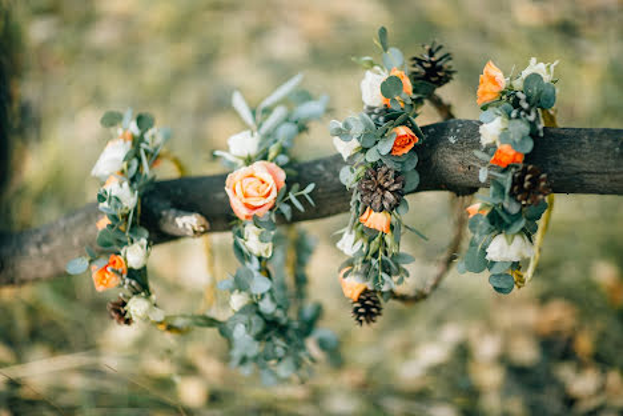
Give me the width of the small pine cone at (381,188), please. 37 mm
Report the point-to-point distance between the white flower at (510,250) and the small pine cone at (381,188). 109 mm
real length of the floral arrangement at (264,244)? 265 mm
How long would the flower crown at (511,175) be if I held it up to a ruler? 180 mm
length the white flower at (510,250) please 35 mm
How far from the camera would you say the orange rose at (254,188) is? 555 mm
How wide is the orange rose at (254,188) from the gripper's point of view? 52 mm
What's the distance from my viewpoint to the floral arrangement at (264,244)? 586 mm
